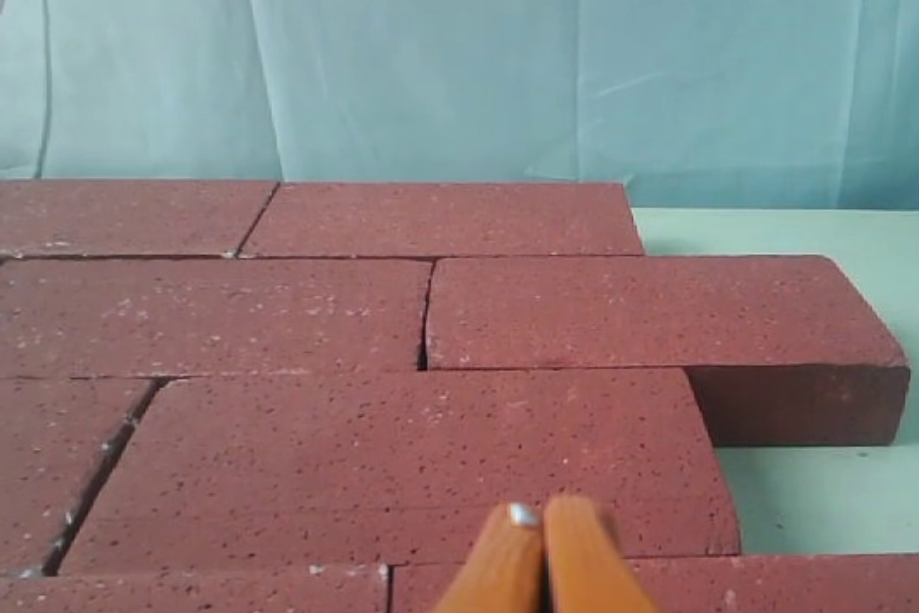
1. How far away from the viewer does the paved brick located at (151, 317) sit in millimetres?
431 millimeters
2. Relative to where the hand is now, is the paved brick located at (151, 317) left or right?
Left
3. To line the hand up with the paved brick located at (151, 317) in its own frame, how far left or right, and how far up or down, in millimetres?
197 millimeters left; 70 millimeters down
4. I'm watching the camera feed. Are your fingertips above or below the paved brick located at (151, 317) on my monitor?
Below
